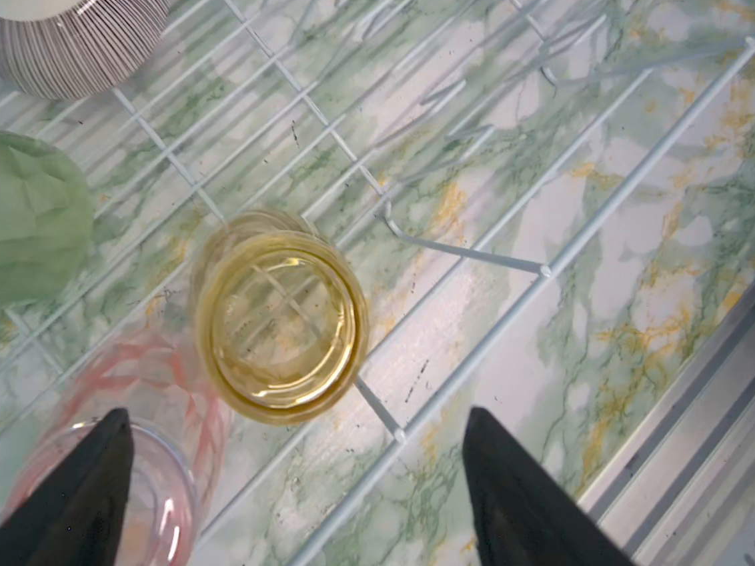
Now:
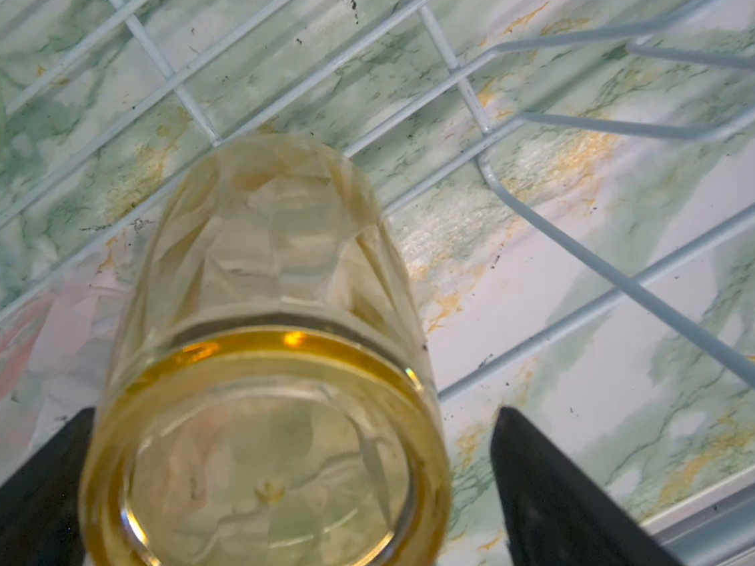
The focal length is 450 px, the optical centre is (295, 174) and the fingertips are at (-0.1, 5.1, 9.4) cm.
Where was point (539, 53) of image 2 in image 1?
[406, 151]
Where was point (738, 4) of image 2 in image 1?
[505, 113]
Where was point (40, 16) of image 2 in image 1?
[106, 164]
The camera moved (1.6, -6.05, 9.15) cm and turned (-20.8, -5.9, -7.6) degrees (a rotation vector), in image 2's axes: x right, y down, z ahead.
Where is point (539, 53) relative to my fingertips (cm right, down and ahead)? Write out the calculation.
Match in image 1: (406, 151)
Lens distortion: small
Corrected for the turn = (406, 151) rotated by (20.8, 5.9, 7.6) degrees = (483, -6)
Disparity in y = -6 - 53 = -59 px
Pixels from centre = -6 - 174 = -180 px
Depth = (focal length · move down - pixels from centre · move ahead) / disparity = (450 · (-6.05) - (-180) · 9.15) / (-59) = (-2722.5 - (-1647)) / (-59) = -1075.5 / (-59) = 18.2 cm
Right of the camera ≈ 9.9 cm
Down from the camera ≈ -4.5 cm
From the fingertips = (right, down, depth) - fingertips = (9.9, -4.5, 18.2) - (-0.1, 5.1, 9.4) = (10.0, -9.6, 8.8) cm
If I closed now, would that point be between the fingertips? no
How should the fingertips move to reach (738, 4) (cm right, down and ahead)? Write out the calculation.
Match in image 1: (505, 113)
Lens distortion: small
Corrected for the turn = (505, 113) rotated by (20.8, 5.9, 7.6) degrees = (614, -41)
Disparity in x = 614 - 738 = -124 px
Pixels from centre = 614 - 295 = 319 px
Depth = (focal length · move right - pixels from centre · move ahead) / disparity = (450 · 1.6 - 319 · 9.15) / (-124) = (720 - 2918.85) / (-124) = -2198.85 / (-124) = 17.7 cm
Right of the camera ≈ 17.5 cm
Down from the camera ≈ -6.2 cm
From the fingertips = (right, down, depth) - fingertips = (17.5, -6.2, 17.7) - (-0.1, 5.1, 9.4) = (17.6, -11.3, 8.3) cm
If I closed now, would that point be between the fingertips? no
